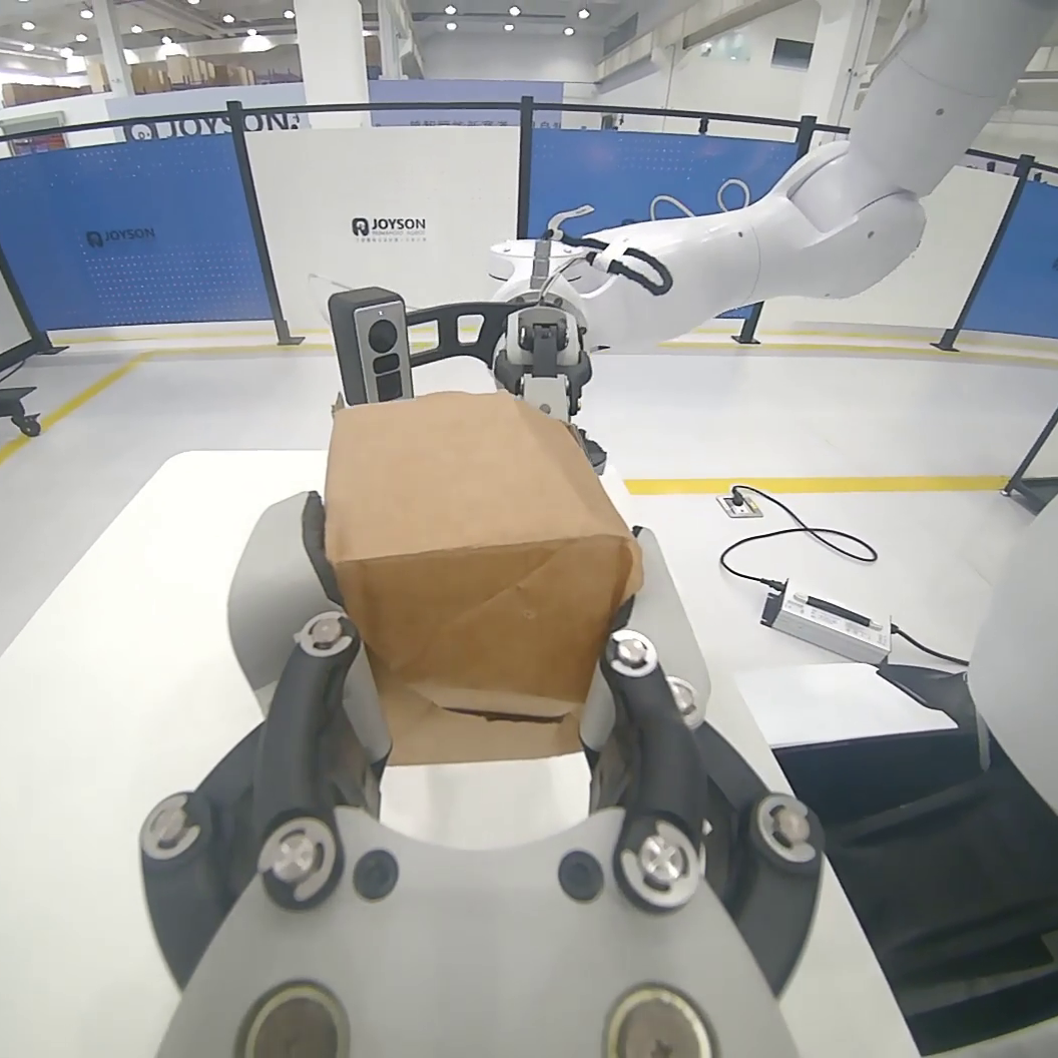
### The cardboard at (480, 549) — how wide is it in reality, in centimetres?
~6.3 centimeters

### Next: overall length of the cardboard at (480, 549). I need it in centimetres.
~10.0 centimeters

### What is the depth value of the cardboard at (480, 549), in centimetres?
~9.9 centimeters

